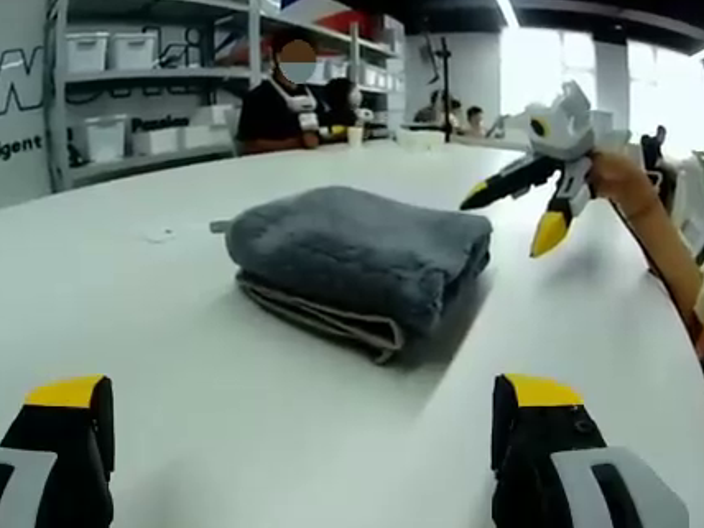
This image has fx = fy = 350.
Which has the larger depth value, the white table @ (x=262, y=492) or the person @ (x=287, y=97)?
That would be the person.
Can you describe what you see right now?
A folded grey-blue towel lies on a white table between my gripper jaws, with another hand-held gripper to the right and people and shelves of bins in the background.
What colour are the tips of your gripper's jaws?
Yellow and black
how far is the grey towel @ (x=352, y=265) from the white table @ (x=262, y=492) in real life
Just about 0.13 meters.
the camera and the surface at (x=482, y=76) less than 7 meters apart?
yep
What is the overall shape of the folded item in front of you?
Roughly rectangular, with rounded edges
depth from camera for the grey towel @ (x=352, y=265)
Its depth is about 0.21 meters.
